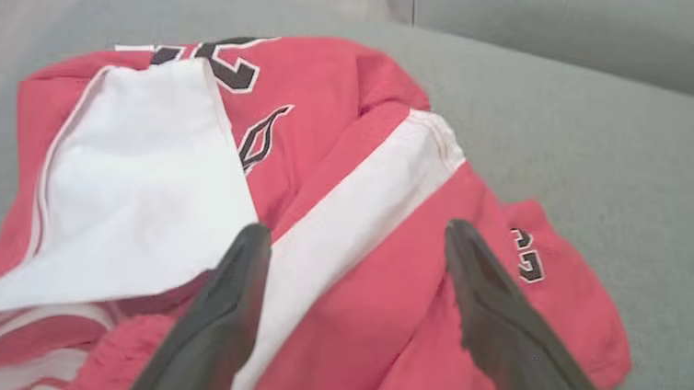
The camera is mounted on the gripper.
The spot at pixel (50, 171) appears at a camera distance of 202mm.
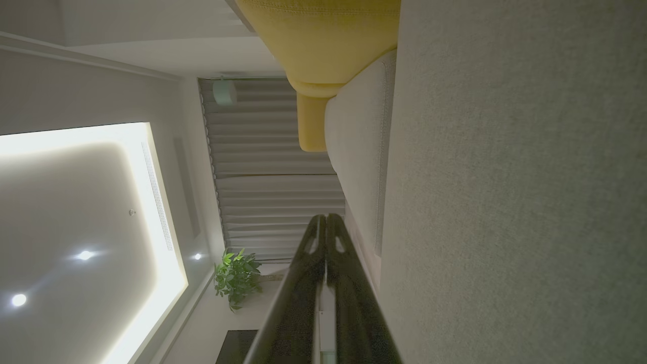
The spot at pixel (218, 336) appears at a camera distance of 2971mm.
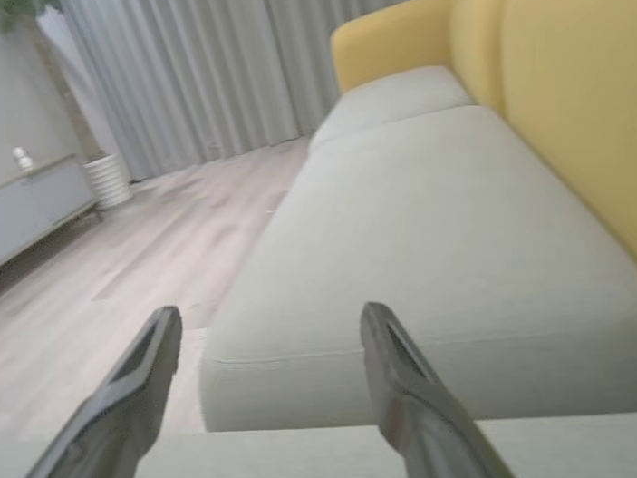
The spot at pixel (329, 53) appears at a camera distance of 3456mm.
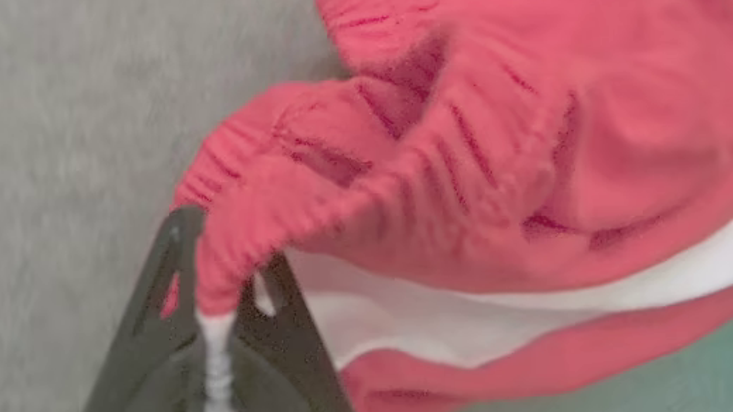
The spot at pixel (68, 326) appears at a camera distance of 135mm.
